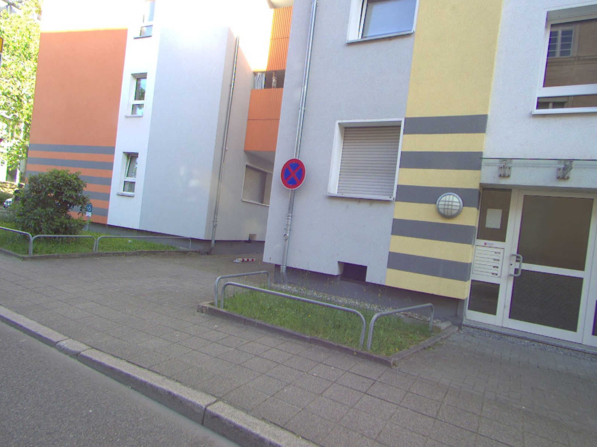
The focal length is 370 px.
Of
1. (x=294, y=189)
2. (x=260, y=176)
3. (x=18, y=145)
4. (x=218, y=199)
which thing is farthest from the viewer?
(x=18, y=145)

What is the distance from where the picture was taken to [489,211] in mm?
6034

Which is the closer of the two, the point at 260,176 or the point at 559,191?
the point at 559,191

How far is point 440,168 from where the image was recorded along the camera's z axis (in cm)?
600

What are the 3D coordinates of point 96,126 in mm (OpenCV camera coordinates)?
(-7830, -3625, 14273)

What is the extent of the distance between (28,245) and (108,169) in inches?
233

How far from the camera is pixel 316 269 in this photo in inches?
275

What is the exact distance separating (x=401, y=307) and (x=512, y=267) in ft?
6.01

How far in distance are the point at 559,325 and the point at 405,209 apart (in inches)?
109

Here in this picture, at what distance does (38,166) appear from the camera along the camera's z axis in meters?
15.6

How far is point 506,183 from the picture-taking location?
5.59m

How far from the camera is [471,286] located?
19.9 ft

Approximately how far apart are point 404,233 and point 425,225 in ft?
1.19

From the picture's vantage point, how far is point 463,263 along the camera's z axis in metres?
5.74

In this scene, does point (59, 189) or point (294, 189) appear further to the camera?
point (59, 189)

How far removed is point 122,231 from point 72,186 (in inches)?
185

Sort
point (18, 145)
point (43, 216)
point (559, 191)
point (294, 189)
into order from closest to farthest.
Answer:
1. point (559, 191)
2. point (294, 189)
3. point (43, 216)
4. point (18, 145)

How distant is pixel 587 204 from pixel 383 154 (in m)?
3.62

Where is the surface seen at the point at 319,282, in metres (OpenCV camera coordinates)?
(0.41, 1.10, 7.13)

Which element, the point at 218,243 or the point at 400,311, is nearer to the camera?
the point at 400,311

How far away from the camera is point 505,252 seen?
5856mm

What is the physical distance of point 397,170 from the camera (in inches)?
250

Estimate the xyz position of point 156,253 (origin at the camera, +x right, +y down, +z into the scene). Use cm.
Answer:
(-410, 84, 1057)
